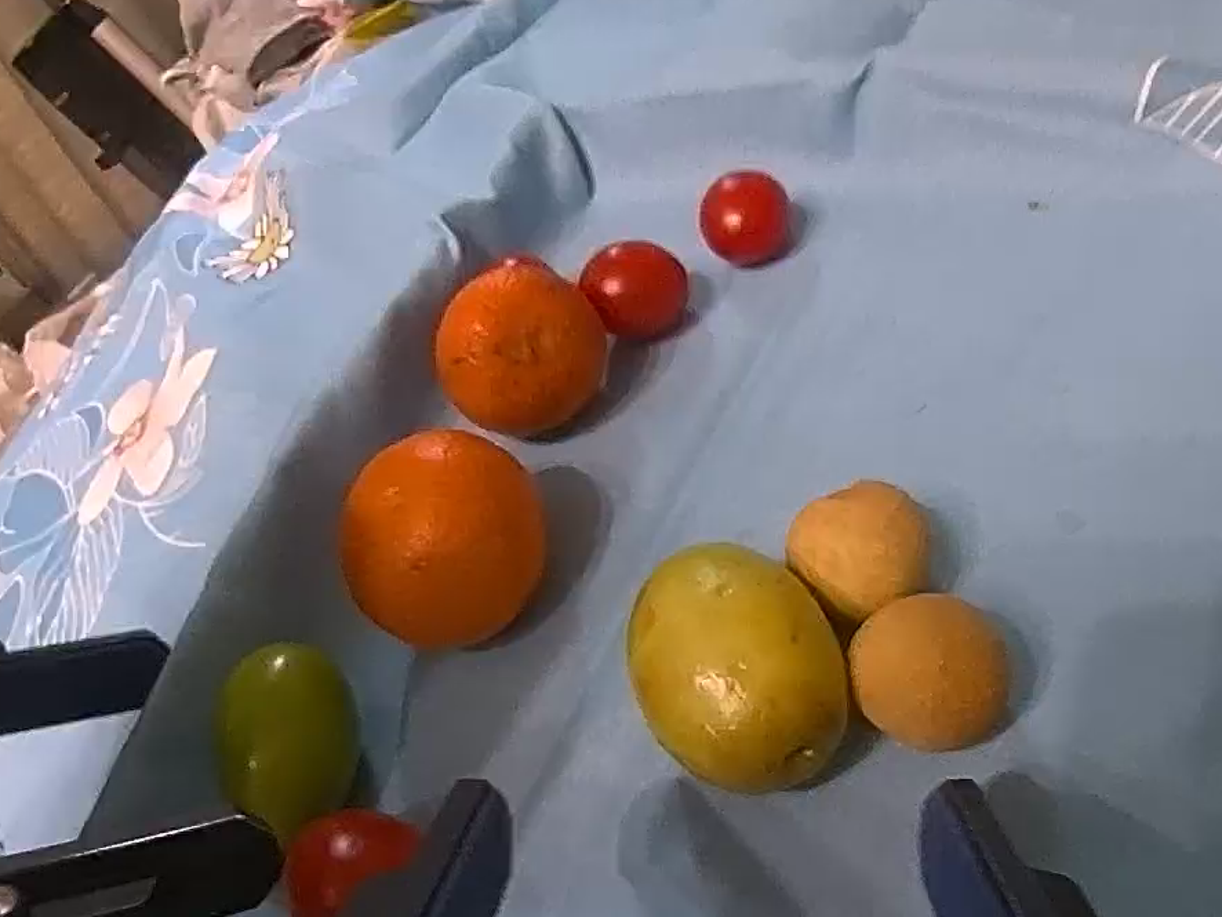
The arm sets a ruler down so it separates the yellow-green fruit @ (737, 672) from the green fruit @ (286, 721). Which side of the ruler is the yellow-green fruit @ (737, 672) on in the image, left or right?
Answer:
Right
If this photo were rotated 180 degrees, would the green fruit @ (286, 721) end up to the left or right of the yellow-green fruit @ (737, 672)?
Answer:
Right
